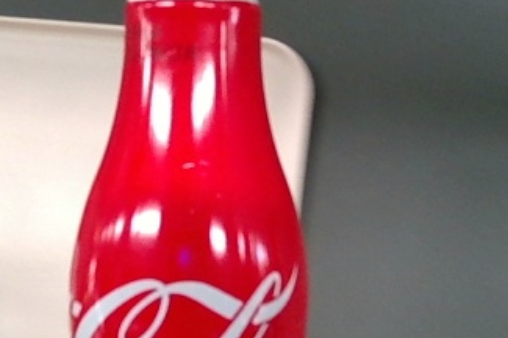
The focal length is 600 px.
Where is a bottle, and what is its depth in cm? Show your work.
Pixel: (188, 254)
Opposite edges: (83, 215), (297, 215)
Size in the image = 297 - 83 = 214 px
Physical size ≈ 4.2 cm
Distance from the camera = focal length · physical size / size in the image = 600 · 4.2 / 214 = 11.8 cm
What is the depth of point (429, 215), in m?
0.385
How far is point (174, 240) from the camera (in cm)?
10.8
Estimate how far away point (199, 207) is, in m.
0.109
